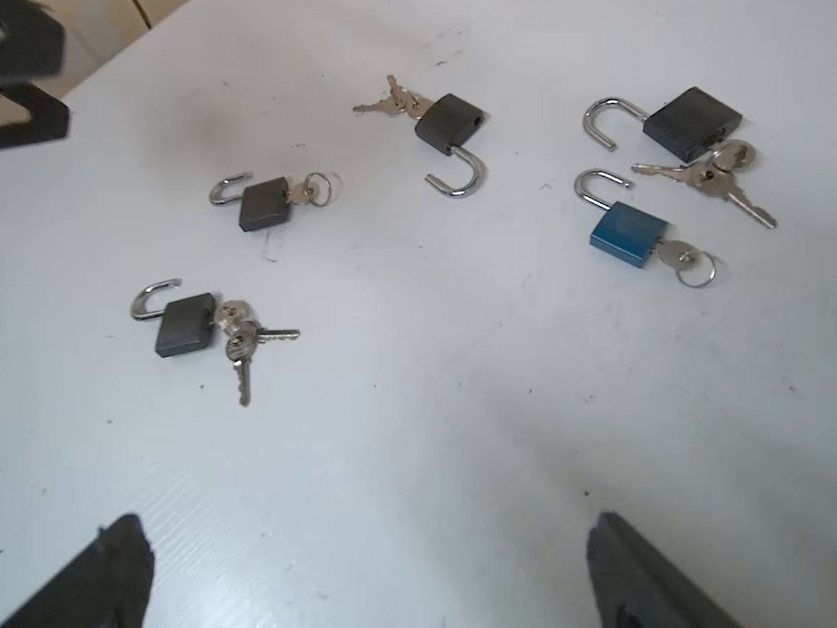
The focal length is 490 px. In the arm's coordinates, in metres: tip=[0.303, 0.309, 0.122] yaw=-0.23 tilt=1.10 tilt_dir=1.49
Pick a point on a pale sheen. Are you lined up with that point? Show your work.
Pale sheen: pixel (259, 624)
Where the gripper would land if lowered straight down: (447, 584)
Gap right in the image ≈ -0.077 m
Gap up in the image ≈ -0.012 m
Image right, in the arm's axes = (cos(yaw), sin(yaw)) = (cos(-0.23), sin(-0.23)) = (0.974, -0.228)
Image up, in the arm's axes = (-sin(yaw), cos(yaw)) = (0.228, 0.974)
Move = gap right × image right + gap up × image up = -0.077 × (0.974, -0.228) + (-0.012) × (0.228, 0.974) = (-0.078, 0.006) m
Goal = tip + move = (0.303, 0.309) + (-0.078, 0.006) = (0.225, 0.315) m
Length of the move = √((-0.078)² + 0.006²) = 0.078 m
Lined up (within 0.02 m)? 0.078 ≥ 0.02, so no
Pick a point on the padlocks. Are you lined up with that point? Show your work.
Padlocks: pixel (629, 236)
Where the gripper would land if lowered straight down: (447, 584)
Gap right in the image ≈ 0.098 m
Gap up in the image ≈ 0.124 m
Image right, in the arm's axes = (cos(yaw), sin(yaw)) = (cos(-0.23), sin(-0.23)) = (0.974, -0.228)
Image up, in the arm's axes = (-sin(yaw), cos(yaw)) = (0.228, 0.974)
Move = gap right × image right + gap up × image up = 0.098 × (0.974, -0.228) + 0.124 × (0.228, 0.974) = (0.124, 0.098) m
Goal = tip + move = (0.303, 0.309) + (0.124, 0.098) = (0.427, 0.407) m
Length of the move = √(0.124² + 0.098²) = 0.158 m
Lined up (within 0.02 m)? 0.158 ≥ 0.02, so no
